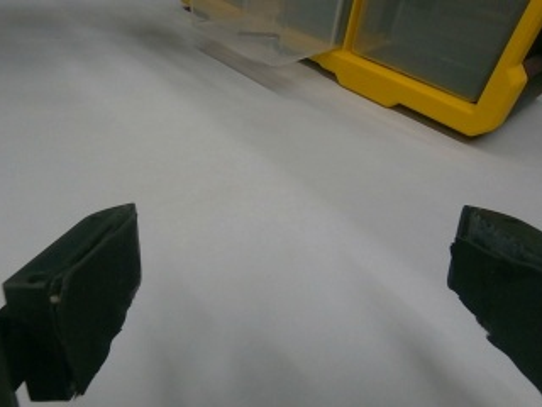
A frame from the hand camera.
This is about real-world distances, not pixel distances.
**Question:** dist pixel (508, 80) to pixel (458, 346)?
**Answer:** 17.5 centimetres.

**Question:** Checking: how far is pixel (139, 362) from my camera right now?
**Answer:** 13.1 centimetres.

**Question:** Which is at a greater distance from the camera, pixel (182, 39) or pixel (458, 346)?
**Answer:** Pixel (182, 39).

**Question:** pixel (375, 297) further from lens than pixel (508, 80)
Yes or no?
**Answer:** No.

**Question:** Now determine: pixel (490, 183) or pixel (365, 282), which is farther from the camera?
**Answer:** Pixel (490, 183).

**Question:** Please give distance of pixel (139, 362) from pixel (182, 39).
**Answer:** 33.7 centimetres.

